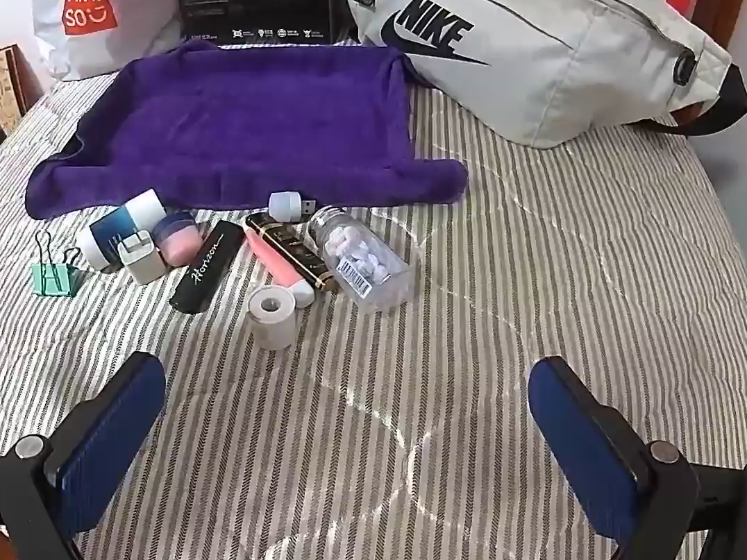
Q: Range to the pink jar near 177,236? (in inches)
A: ~11.9in.
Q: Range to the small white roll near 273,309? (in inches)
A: ~10.2in.
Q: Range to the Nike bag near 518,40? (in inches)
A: ~12.6in.
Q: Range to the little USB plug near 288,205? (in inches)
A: ~12.5in.
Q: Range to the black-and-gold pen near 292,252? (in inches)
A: ~11.5in.
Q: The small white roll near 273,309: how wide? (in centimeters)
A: ~2.8cm.
